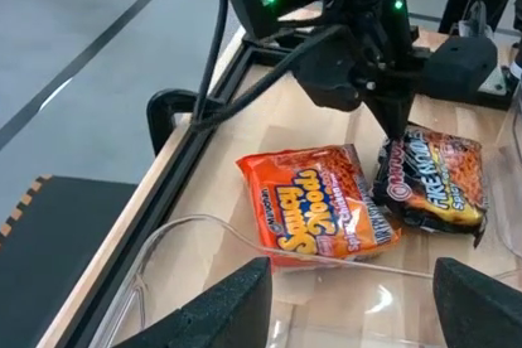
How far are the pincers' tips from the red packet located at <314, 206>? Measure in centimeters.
The fingertips are 23.7cm from the red packet located at <314, 206>.
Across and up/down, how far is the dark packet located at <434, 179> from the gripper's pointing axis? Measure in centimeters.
To line the gripper up with the dark packet located at <434, 179> in its own frame, it should move 9.2cm right and 4.8cm down.
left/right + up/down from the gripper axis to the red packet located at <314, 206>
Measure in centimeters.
The alignment correction needed for the red packet located at <314, 206> in the tool frame is 1.3cm left and 6.5cm down.
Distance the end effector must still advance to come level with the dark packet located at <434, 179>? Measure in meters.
Approx. 0.249m.
